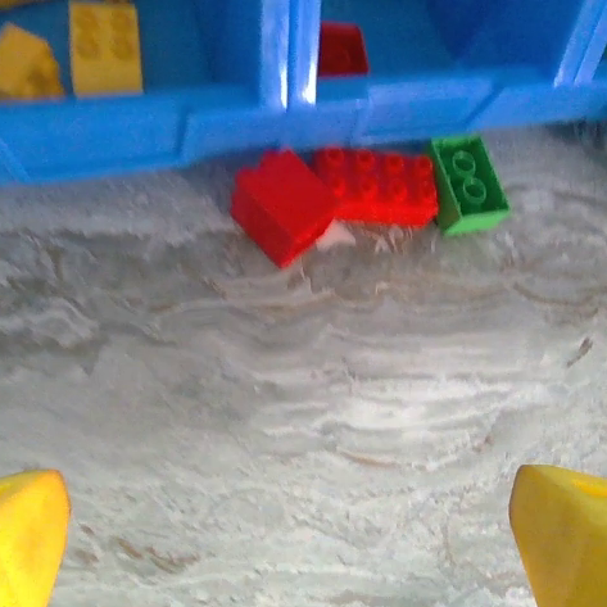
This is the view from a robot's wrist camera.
> Which of the long red brick at pixel (376,184) or the green brick at pixel (469,186) would a right-to-left scan of the image pass over second?
A) the long red brick
B) the green brick
A
> After turning the image a quarter turn clockwise, would the green brick at pixel (469,186) sit below or above the tilted red brick at pixel (280,205)?
A) below
B) above
A
> To shift a digital zoom from framing the tilted red brick at pixel (280,205) to framing the long red brick at pixel (376,184), which horizontal direction must the view pan in the image, left or right?
A) left
B) right
B
